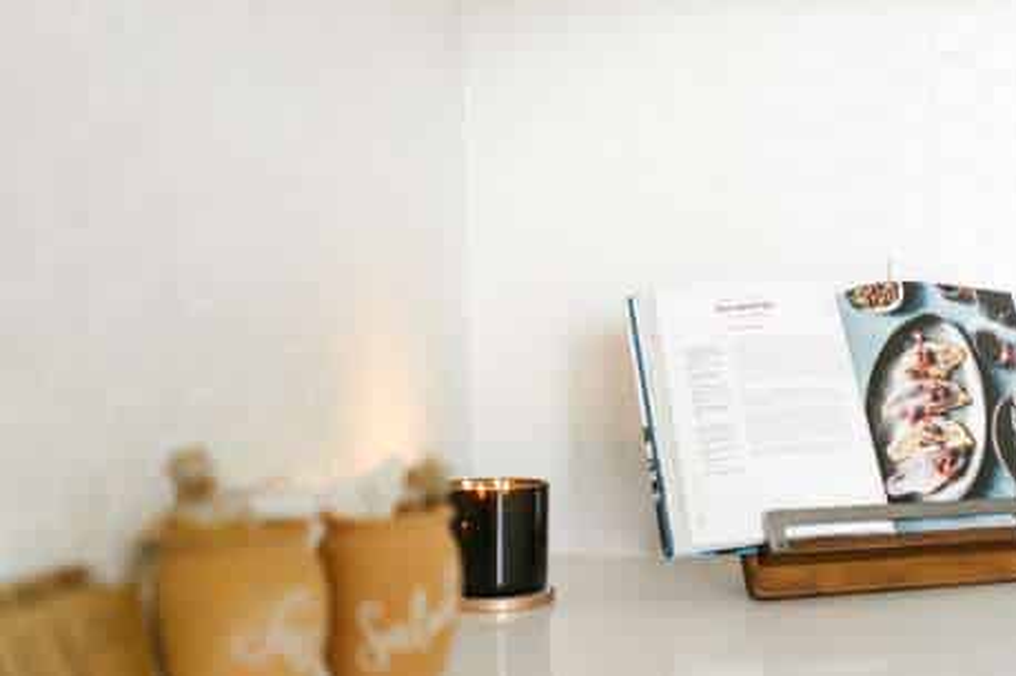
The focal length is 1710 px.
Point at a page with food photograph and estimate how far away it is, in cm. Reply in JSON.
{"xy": [961, 400], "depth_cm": 162.7}
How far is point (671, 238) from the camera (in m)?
1.788
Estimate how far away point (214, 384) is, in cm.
121.3
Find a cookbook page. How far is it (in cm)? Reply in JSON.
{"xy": [759, 408], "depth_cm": 157.5}
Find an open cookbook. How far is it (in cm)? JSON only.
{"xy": [841, 406], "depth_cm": 159.8}
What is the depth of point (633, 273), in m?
1.788
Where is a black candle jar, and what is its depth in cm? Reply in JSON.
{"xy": [502, 539], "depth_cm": 147.8}
